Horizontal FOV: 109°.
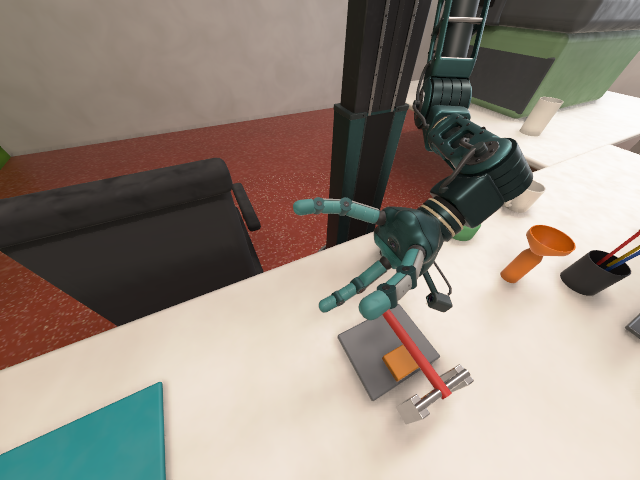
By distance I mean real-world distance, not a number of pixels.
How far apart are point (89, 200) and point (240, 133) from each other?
9.876 feet

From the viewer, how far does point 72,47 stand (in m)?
2.234

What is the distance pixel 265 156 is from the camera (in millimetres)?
2655

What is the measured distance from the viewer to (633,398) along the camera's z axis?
465mm

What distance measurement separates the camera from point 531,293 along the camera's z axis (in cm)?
62.5

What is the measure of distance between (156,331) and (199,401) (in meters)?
0.199

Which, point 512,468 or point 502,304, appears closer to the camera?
point 512,468

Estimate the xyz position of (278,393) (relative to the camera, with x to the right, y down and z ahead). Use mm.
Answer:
(-83, 307, 458)

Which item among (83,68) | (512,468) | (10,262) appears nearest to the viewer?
(512,468)

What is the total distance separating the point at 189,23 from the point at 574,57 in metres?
3.367

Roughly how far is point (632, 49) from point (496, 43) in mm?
1019

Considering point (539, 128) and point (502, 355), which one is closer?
point (502, 355)

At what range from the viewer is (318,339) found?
531mm

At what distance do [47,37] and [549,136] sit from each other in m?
4.186

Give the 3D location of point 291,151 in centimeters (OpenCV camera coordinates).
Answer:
(-34.2, -106.1, 275.1)

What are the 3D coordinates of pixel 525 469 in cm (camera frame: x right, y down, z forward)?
(35.1, 39.2, 39.1)

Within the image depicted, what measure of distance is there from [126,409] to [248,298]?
29.3 centimetres

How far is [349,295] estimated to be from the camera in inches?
12.96

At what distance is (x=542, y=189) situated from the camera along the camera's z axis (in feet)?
2.670

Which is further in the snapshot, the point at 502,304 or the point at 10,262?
the point at 10,262

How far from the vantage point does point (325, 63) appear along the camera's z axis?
333.1 cm

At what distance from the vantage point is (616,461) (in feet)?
1.314

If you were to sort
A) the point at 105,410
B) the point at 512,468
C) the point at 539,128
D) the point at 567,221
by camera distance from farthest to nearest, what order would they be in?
the point at 539,128
the point at 567,221
the point at 105,410
the point at 512,468
